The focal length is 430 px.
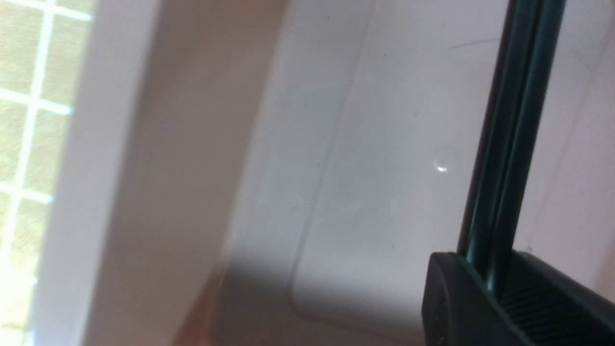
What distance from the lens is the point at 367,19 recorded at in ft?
0.61

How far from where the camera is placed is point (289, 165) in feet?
0.64

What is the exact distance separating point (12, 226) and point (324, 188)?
14.6cm

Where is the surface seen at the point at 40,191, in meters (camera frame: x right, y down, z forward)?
(-0.122, 0.008, 0.201)

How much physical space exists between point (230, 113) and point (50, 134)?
0.281 ft

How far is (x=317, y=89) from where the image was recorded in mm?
192

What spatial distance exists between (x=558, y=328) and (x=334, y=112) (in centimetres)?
12.7

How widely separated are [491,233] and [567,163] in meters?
0.11

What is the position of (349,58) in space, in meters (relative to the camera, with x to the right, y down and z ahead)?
(0.018, -0.050, 0.190)

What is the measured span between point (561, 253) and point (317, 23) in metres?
0.15

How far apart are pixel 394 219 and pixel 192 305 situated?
0.10 metres

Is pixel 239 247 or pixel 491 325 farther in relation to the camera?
pixel 239 247

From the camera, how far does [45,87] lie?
195mm

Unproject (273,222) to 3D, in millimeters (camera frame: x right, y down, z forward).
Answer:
(-16, 23, 200)

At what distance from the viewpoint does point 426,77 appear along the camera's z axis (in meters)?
0.19

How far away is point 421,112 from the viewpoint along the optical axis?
0.630 feet

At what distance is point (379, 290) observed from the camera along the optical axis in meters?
0.20

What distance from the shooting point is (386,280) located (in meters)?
0.20

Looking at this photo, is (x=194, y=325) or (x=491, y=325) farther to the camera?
(x=194, y=325)

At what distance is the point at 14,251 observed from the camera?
0.20 m
